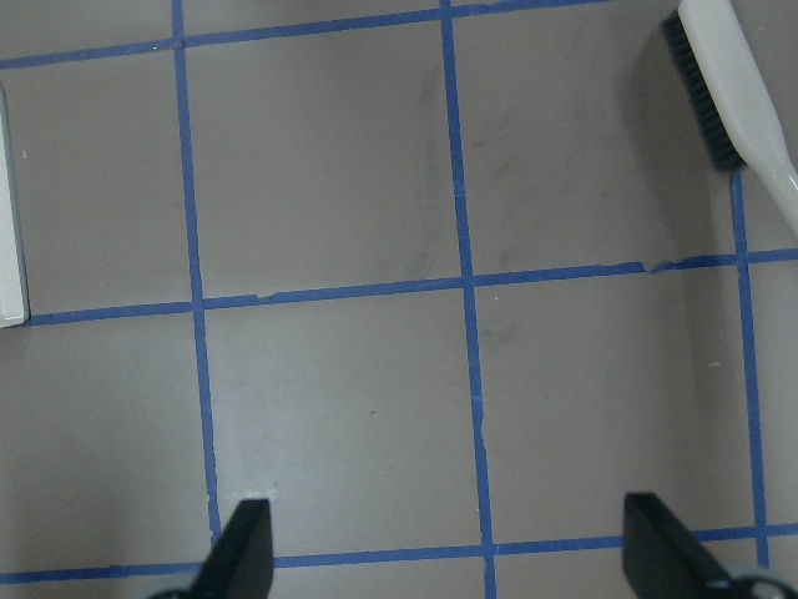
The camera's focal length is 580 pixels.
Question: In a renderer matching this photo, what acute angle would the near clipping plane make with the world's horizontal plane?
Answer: 4°

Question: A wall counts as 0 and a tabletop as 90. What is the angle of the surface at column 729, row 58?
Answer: 84°

